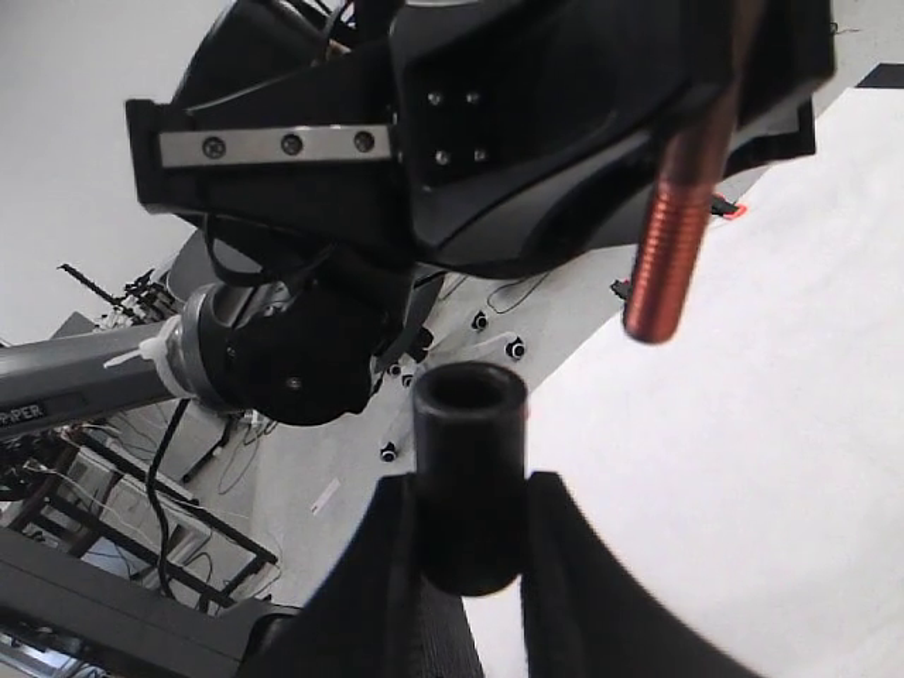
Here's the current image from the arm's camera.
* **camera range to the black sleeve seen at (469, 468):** 10 centimeters
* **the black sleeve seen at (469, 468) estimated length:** 3 centimeters
